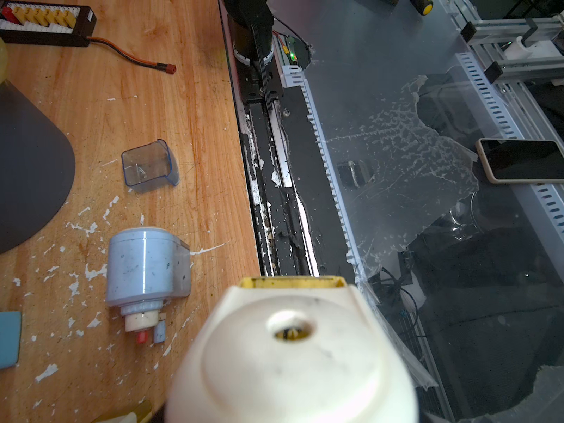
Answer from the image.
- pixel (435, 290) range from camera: 31 cm.
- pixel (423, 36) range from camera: 47 cm.
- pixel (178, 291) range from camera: 24 cm.
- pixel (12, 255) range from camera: 29 cm.
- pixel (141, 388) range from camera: 26 cm.
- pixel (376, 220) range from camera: 34 cm.
